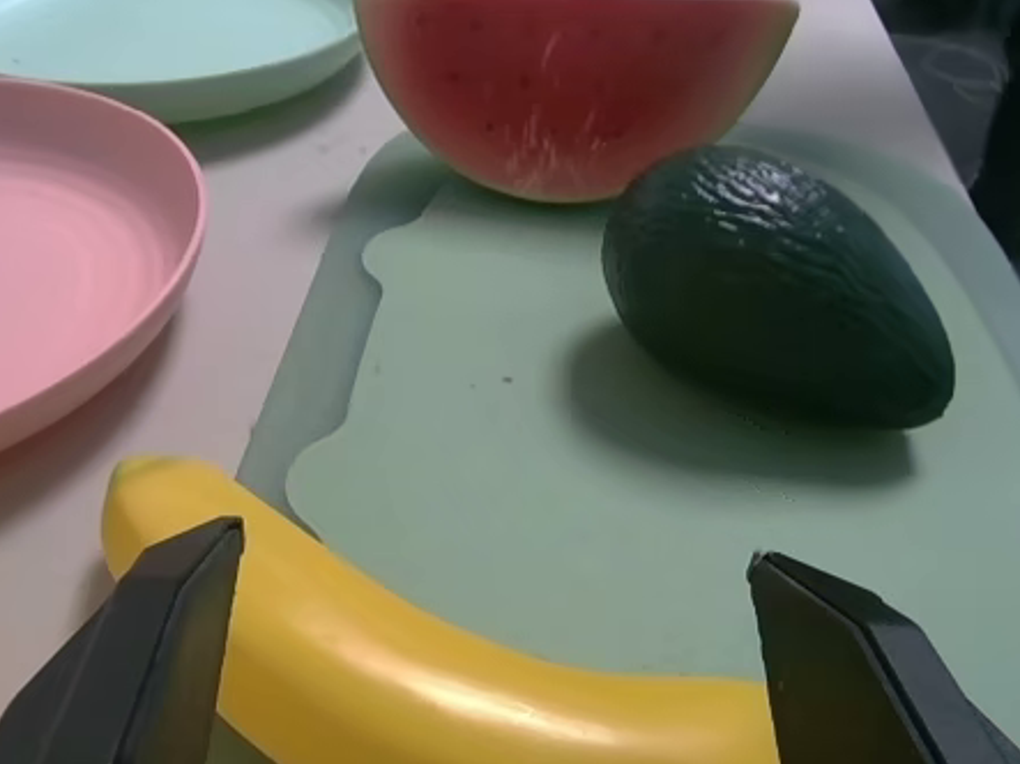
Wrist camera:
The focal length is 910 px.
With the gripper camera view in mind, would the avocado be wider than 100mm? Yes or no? No
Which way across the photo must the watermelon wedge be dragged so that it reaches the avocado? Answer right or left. right
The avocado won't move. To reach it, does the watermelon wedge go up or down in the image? down
